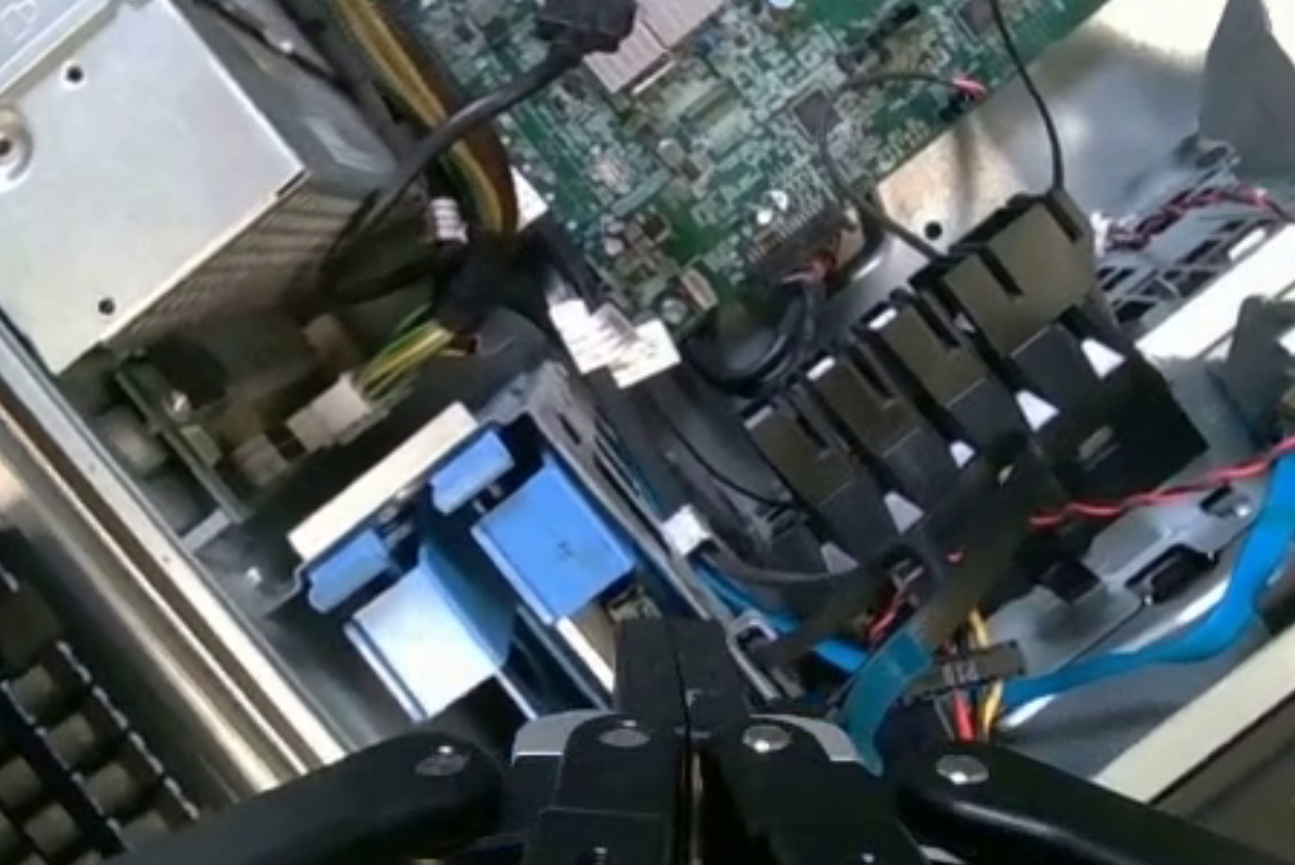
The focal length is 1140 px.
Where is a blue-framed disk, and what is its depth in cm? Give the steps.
Location: (530, 548)
Opposite edges: (385, 685), (599, 496)
Size in pixels = sqrt((599 - 385)^2 + (685 - 496)^2) = 286 px
Actual size ≈ 5.7 cm
Distance = focal length * actual size / size in pixels = 1140 * 5.7 / 286 = 22.7 cm
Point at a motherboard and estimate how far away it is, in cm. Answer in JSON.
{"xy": [888, 7], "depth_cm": 35.4}
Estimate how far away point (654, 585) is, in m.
0.23
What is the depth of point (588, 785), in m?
0.10
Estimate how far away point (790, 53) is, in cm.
35.6
